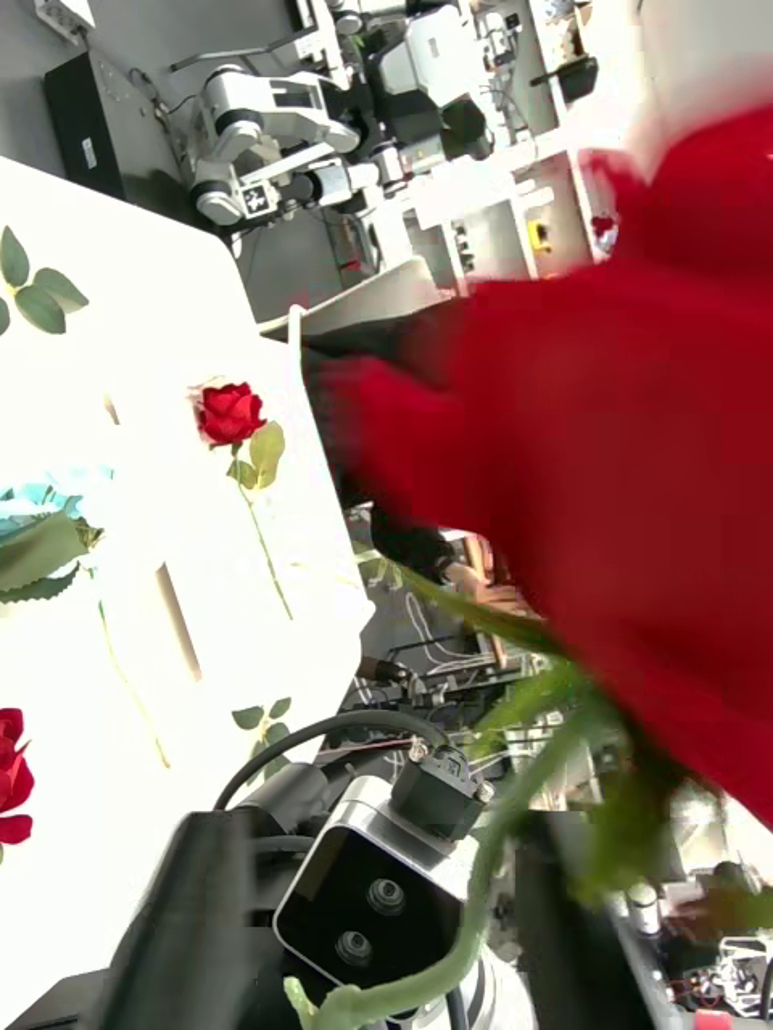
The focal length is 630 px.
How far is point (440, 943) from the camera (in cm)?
14.6
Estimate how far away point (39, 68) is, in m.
1.822
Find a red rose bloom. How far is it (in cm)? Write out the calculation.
Location: (229, 412)
Edges: (198, 419), (260, 410)
Size in pixels = √((260 − 198)² + (419 − 410)²) = 63 px
Real size ≈ 7.5 cm
Distance = focal length × real size / size in pixels = 630 × 7.5 / 63 = 75.0 cm
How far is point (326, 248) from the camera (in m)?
4.444
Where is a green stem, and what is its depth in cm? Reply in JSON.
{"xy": [245, 499], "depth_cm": 81.2}
